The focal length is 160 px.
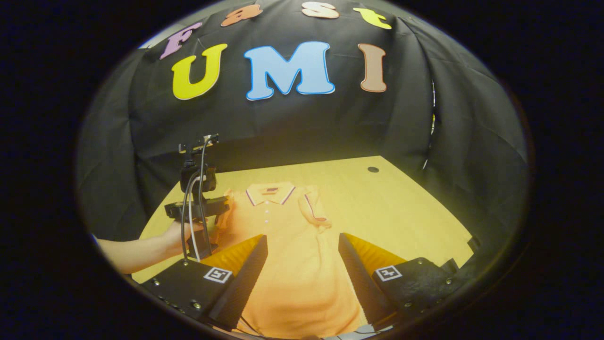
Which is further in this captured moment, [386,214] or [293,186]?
[293,186]

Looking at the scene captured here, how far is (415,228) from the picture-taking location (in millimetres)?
316

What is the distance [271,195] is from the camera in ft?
1.605

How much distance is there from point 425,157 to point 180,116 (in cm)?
129.1

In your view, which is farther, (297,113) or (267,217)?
(297,113)

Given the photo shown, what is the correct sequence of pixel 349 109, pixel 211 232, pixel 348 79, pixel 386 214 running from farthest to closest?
pixel 349 109, pixel 348 79, pixel 386 214, pixel 211 232

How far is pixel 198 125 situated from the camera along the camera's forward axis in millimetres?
515

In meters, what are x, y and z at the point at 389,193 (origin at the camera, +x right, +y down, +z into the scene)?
(0.309, 0.079, 0.469)

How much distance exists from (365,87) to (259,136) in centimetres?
52.5

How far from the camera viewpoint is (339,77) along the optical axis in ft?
1.582

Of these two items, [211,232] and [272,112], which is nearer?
[211,232]

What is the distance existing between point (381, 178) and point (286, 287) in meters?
0.550

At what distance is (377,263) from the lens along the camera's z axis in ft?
0.261

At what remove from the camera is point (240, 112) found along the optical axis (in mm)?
526

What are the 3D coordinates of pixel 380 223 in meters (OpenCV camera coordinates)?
(0.217, 0.155, 0.359)

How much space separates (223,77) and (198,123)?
9.78 inches

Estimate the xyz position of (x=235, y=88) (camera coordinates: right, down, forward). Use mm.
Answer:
(-269, -389, 468)

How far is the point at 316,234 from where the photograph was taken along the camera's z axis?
0.348 m

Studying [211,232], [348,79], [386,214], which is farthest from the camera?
[348,79]

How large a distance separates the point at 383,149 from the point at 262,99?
65.5 cm

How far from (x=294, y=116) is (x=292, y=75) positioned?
0.198 meters

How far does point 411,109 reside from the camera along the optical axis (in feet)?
1.802

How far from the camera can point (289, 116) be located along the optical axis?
565 mm
